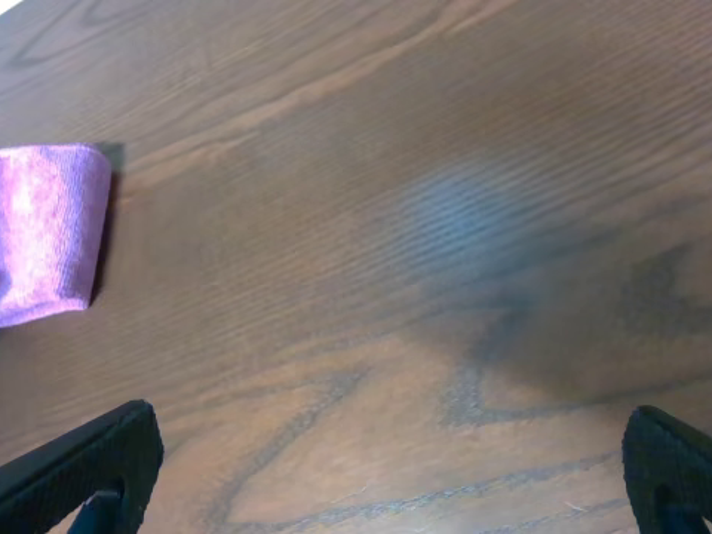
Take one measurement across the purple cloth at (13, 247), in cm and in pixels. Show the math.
True size ~ 12.2 cm
Opposite edges: (13, 149), (13, 324)
Size in the image = 324 - 149 = 175 px
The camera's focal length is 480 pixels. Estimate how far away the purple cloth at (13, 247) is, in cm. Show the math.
Depth = focal length * true size / size in the image = 480 * 12.2 / 175 = 33.5 cm
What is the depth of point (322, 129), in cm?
30.6
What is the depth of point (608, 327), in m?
0.210
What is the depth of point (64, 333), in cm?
32.1
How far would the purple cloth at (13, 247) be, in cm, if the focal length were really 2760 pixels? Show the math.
Depth = focal length * true size / size in the image = 2760 * 12.2 / 175 = 192.4 cm
